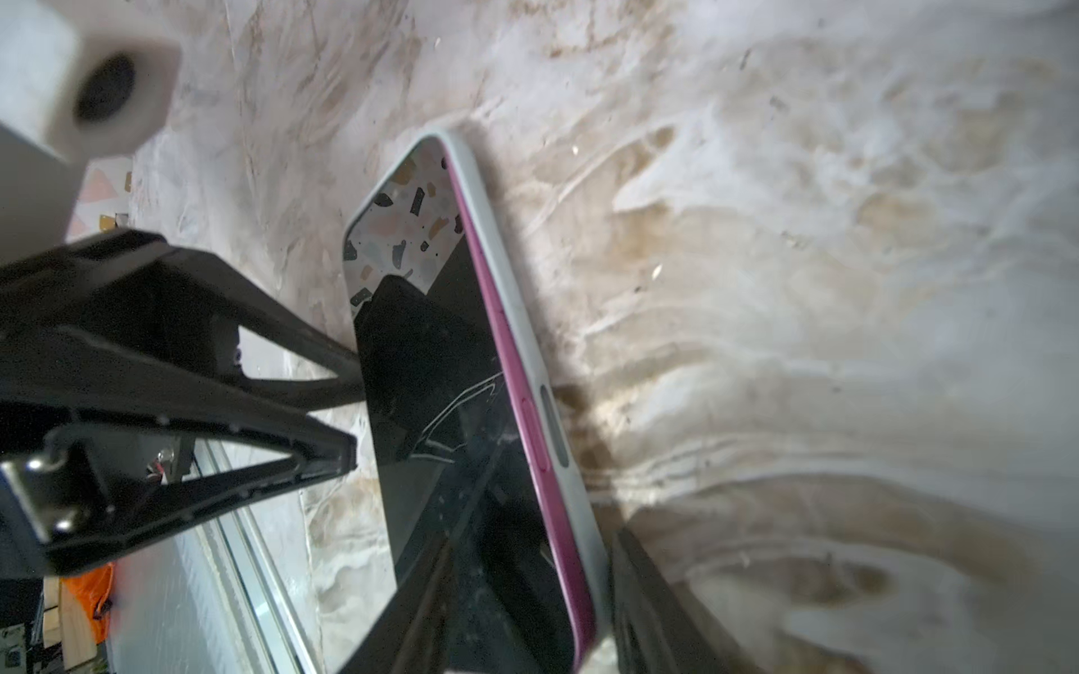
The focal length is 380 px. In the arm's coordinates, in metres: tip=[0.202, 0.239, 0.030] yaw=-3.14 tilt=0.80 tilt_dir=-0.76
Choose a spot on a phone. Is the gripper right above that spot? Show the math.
Phone: at (481, 481)
Going straight down, the gripper lands at: (530, 548)
Gap right in the picture ≈ -0.018 m
Gap up in the picture ≈ 0.012 m
Picture right, in the arm's axes = (cos(yaw), sin(yaw)) = (cos(-3.14), sin(-3.14)) = (-1.000, -0.002)
Picture up, in the arm's axes = (-sin(yaw), cos(yaw)) = (0.002, -1.000)
Move = gap right * picture right + gap up * picture up = -0.018 * (-1.000, -0.002) + 0.012 * (0.002, -1.000) = (0.018, -0.012) m
Goal = tip + move = (0.202, 0.239) + (0.018, -0.012) = (0.220, 0.227) m
Length of the move = sqrt(0.018^2 + (-0.012)^2) = 0.022 m
Lined up (within 0.02 m)? 0.022 >= 0.02, so no
